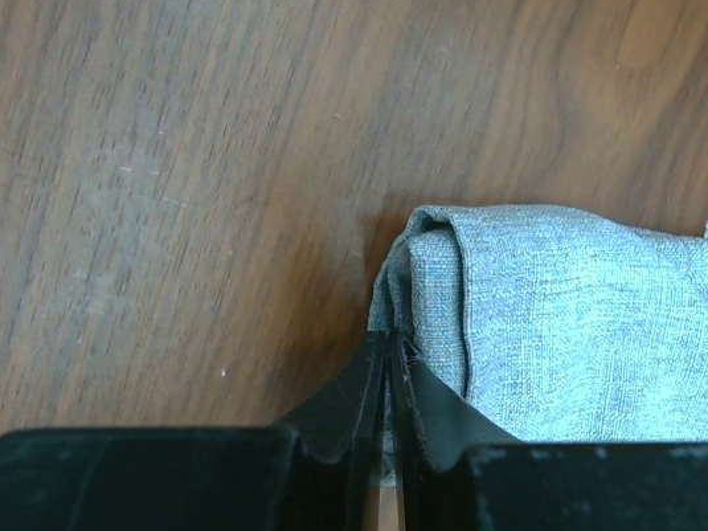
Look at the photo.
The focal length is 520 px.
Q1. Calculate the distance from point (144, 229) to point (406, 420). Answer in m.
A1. 0.092

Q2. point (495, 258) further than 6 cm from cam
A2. yes

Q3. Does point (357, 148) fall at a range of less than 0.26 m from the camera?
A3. yes

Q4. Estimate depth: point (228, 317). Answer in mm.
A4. 148

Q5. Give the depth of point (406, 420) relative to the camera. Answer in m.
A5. 0.084

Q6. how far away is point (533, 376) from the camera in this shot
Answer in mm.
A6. 145

